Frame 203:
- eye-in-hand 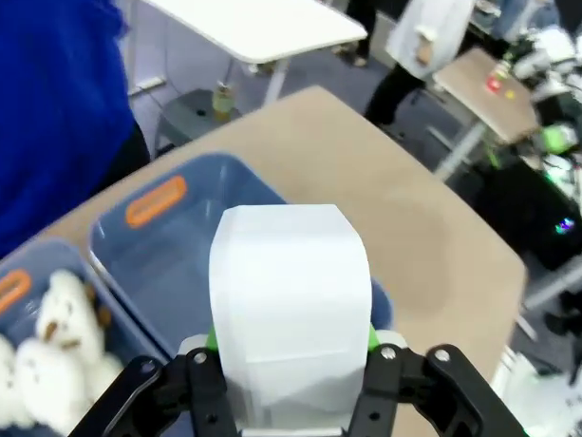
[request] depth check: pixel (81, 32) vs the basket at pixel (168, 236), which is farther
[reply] The basket at pixel (168, 236)
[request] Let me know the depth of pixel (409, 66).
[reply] 162.5 centimeters
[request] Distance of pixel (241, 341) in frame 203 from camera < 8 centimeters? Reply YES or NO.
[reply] NO
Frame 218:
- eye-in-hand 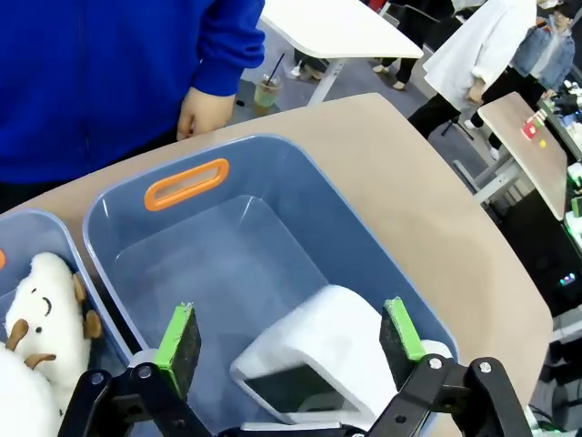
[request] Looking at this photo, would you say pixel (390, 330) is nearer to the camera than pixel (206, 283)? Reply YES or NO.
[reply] YES
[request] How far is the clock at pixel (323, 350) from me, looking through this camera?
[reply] 15.8 centimeters
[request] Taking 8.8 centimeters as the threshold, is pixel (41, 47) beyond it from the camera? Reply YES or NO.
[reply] YES
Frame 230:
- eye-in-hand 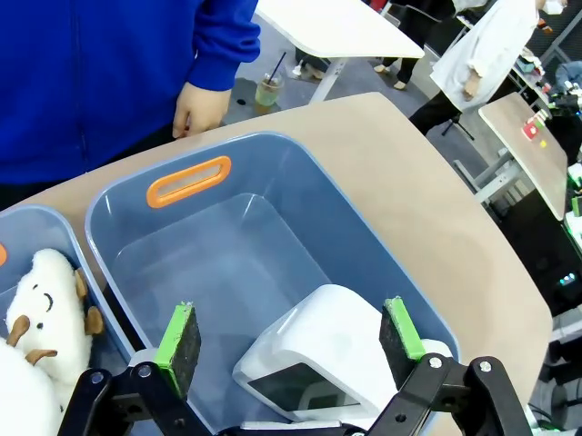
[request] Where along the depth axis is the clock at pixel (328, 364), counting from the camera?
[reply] 15.6 centimeters
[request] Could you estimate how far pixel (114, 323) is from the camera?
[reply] 16.4 centimeters
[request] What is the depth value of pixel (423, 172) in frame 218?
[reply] 52.9 centimeters
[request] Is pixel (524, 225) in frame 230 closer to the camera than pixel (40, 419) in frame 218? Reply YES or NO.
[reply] NO
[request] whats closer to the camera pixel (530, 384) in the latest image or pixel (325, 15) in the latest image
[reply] Pixel (530, 384) in the latest image
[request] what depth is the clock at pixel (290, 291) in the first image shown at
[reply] 9.7 centimeters
